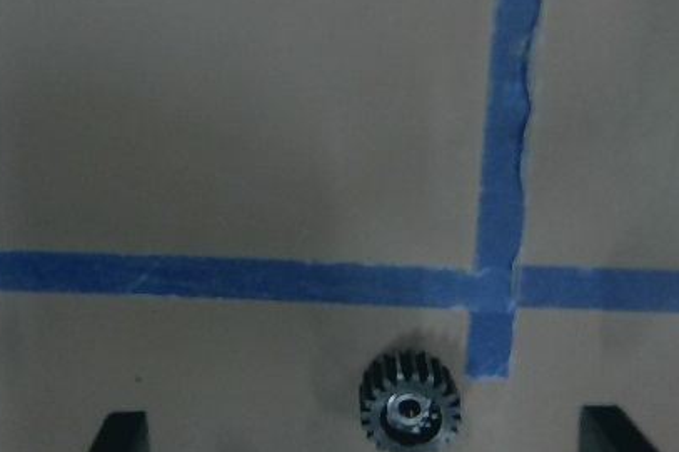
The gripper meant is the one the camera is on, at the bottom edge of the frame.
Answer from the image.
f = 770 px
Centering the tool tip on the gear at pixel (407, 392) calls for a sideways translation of 0.01 meters to the right.
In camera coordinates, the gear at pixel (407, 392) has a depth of 0.17 meters.
